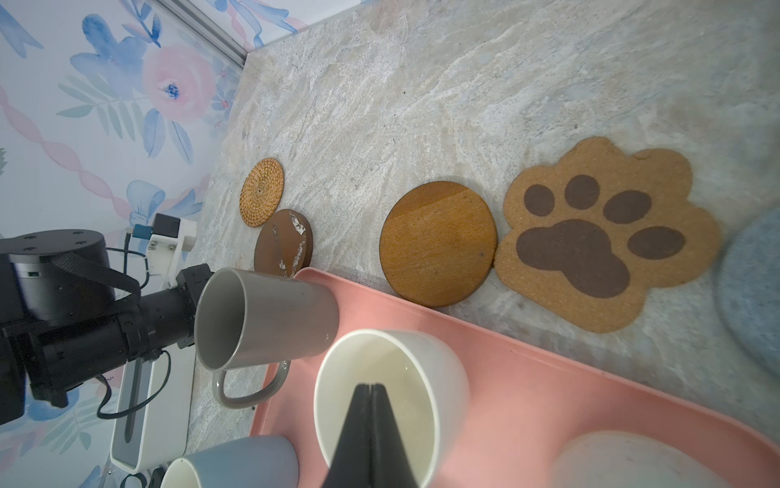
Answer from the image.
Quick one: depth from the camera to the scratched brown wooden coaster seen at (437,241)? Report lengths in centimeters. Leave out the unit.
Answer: 24.7
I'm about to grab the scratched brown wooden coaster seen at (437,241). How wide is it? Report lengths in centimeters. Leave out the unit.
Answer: 10.7
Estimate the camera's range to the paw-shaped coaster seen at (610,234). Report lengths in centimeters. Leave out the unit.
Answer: 18.3
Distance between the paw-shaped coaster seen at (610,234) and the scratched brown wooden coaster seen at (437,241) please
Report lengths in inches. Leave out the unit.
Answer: 4.7
